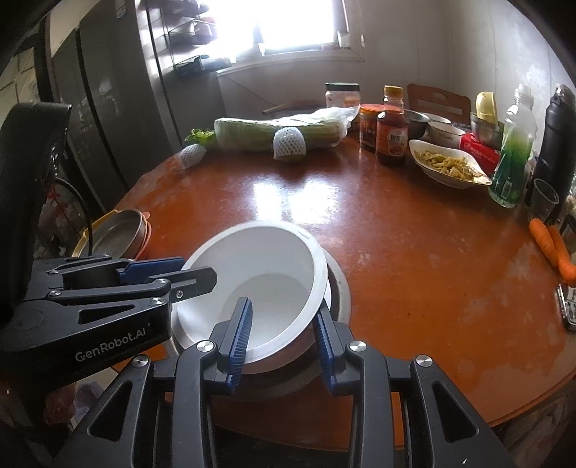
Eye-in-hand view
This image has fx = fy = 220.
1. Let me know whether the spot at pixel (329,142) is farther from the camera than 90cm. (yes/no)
No.
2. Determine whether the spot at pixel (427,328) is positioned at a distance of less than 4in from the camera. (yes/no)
No.
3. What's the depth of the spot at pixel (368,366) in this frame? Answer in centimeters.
Close to 6.5cm.
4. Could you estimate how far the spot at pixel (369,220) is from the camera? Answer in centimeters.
Roughly 26.6cm from the viewpoint.
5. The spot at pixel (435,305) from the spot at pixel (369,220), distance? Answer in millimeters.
Roughly 136mm in a straight line.
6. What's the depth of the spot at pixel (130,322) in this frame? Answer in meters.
0.064m, roughly.
